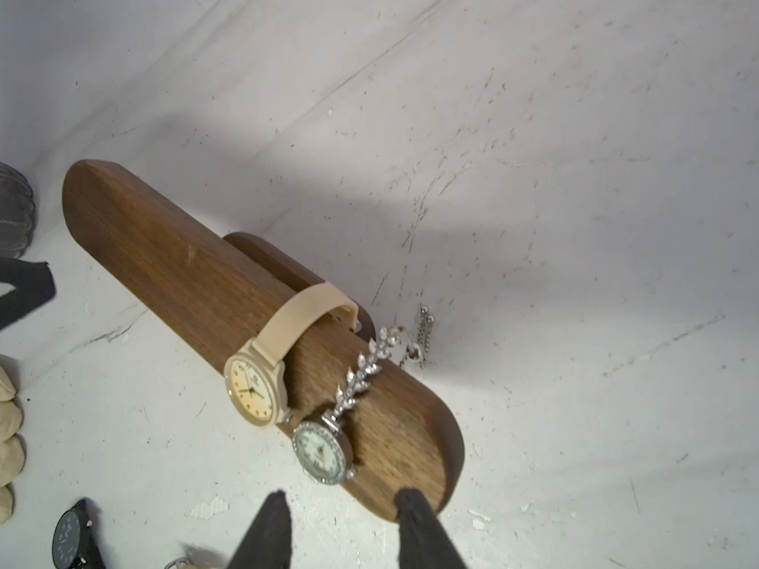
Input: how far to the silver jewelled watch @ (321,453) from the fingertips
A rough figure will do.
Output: 6 cm.
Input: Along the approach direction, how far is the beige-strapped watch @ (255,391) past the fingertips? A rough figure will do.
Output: 6 cm.
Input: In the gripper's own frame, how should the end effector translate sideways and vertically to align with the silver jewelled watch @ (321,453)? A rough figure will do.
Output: Left 1 cm; down 3 cm.
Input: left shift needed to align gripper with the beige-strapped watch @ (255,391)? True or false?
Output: True.
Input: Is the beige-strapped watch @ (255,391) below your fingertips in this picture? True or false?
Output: False.
